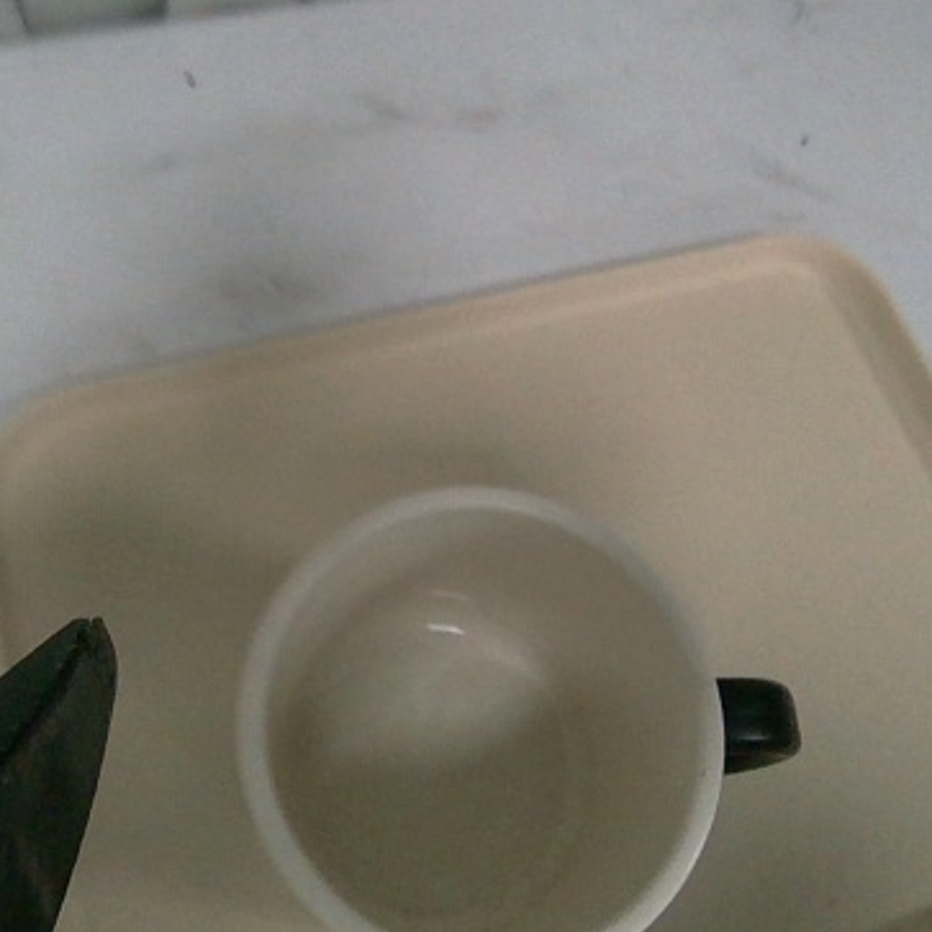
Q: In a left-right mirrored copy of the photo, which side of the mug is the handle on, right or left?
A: left
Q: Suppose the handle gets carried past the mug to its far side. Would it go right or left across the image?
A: left
